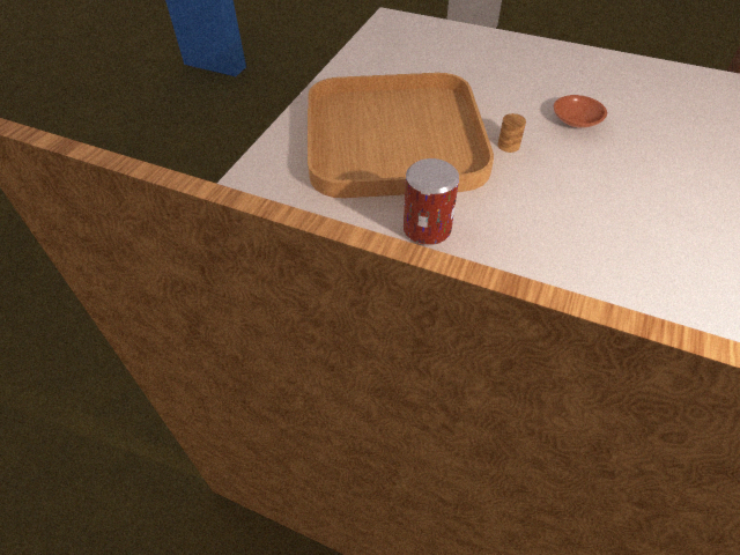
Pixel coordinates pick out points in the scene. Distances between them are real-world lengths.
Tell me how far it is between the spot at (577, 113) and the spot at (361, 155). about 42.3 cm
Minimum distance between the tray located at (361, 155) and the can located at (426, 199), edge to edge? about 4.5 cm
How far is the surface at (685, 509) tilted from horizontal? about 90 degrees
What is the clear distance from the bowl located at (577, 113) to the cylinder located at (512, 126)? about 8.7 cm
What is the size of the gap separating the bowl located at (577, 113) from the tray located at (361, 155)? about 14.0 cm
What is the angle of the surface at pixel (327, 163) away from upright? about 90 degrees
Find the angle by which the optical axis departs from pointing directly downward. about 40 degrees
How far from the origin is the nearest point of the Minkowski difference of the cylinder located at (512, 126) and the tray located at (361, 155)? about 2.6 cm
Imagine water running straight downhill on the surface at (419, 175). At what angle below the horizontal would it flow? about 0 degrees
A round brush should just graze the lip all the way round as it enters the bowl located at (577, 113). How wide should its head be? about 8.6 cm
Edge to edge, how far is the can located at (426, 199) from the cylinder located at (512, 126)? about 20.5 cm
